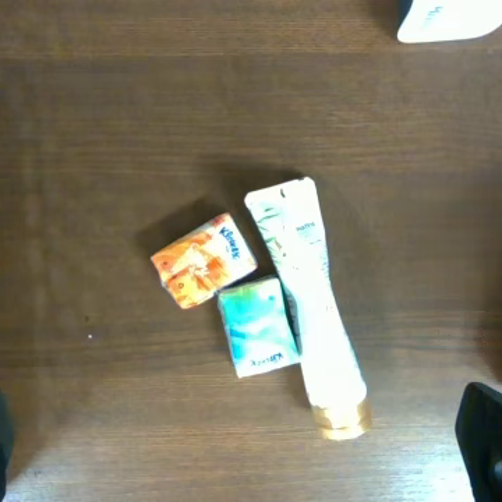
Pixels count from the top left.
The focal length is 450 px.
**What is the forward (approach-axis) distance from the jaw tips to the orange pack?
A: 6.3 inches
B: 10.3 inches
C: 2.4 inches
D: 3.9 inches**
B

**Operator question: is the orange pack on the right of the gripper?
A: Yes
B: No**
B

